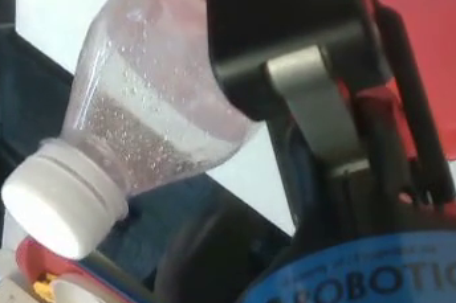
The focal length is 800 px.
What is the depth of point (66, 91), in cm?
149.1
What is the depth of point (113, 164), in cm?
23.6
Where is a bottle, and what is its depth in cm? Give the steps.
Position in the image: (149, 123)
Opposite edges: (80, 56), (197, 173)
Apparent size = √((197 - 80)² + (173 - 56)²) = 165 px
Actual size ≈ 5.0 cm
Distance = focal length · actual size / apparent size = 800 · 5.0 / 165 = 24.2 cm
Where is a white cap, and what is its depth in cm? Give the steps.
Position in the image: (60, 196)
Opposite edges: (23, 163), (103, 236)
Apparent size = √((103 - 23)² + (236 - 163)²) = 108 px
Actual size ≈ 3.1 cm
Distance = focal length · actual size / apparent size = 800 · 3.1 / 108 = 23.0 cm
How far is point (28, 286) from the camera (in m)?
1.426
